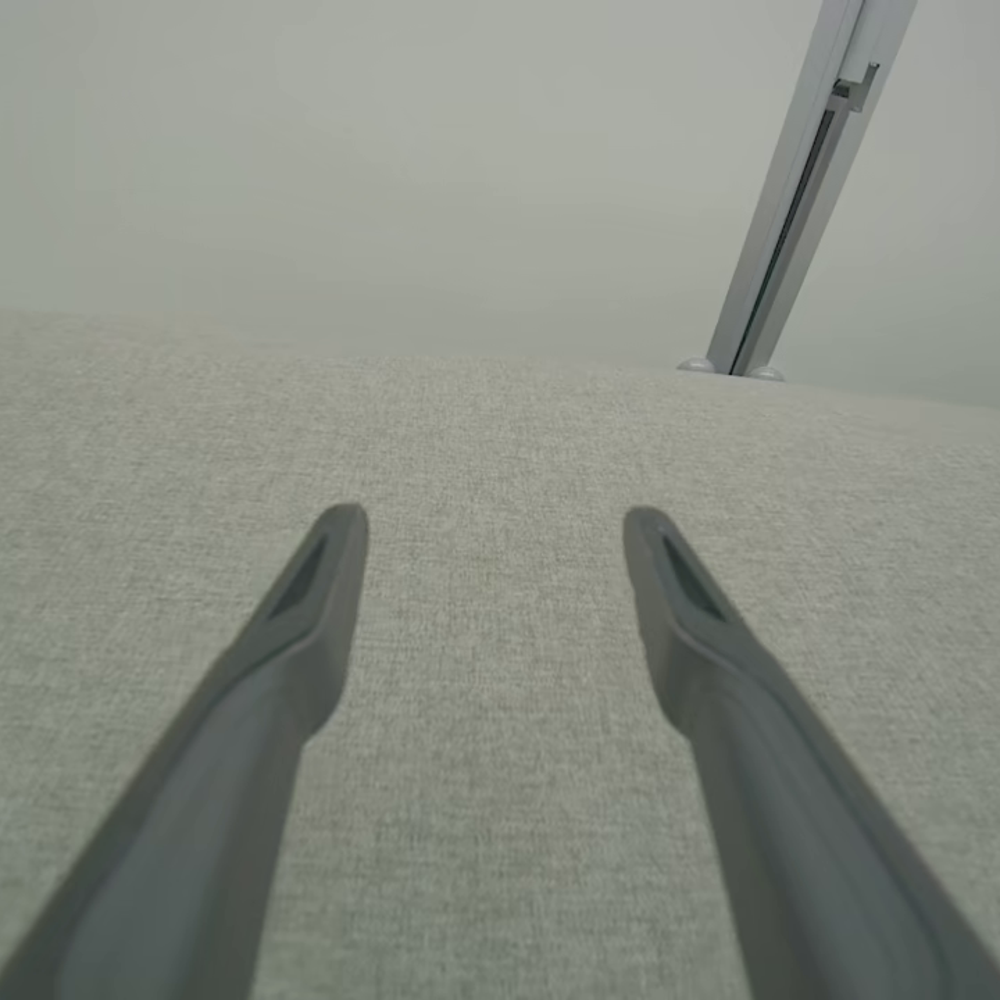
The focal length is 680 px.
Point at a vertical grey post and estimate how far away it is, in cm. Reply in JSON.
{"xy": [856, 39], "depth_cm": 50.4}
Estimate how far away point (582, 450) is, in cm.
26.3
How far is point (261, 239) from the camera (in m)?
0.589
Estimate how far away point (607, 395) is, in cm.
31.7
